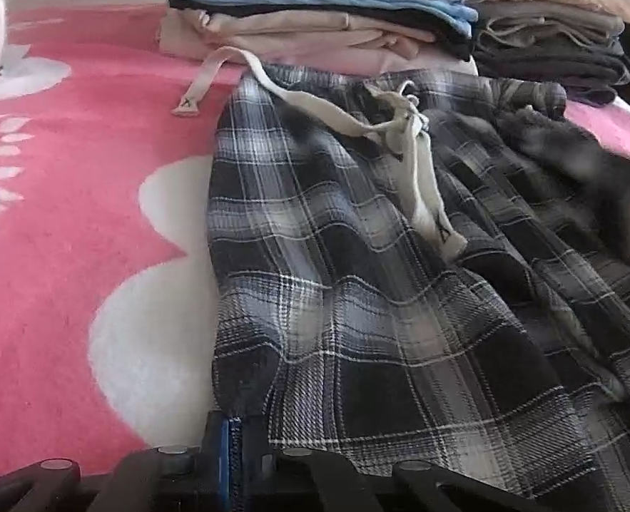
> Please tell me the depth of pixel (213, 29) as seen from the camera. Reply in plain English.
Measured from the camera, pixel (213, 29) is 40.4 cm away.
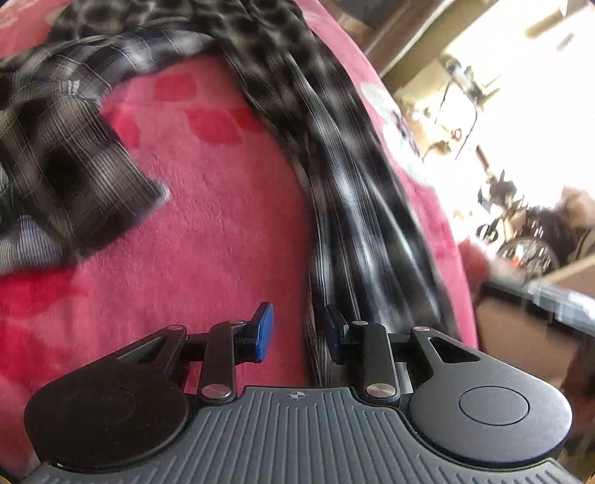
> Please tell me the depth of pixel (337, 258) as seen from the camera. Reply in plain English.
Measured from the camera, pixel (337, 258) is 20.5 cm away.
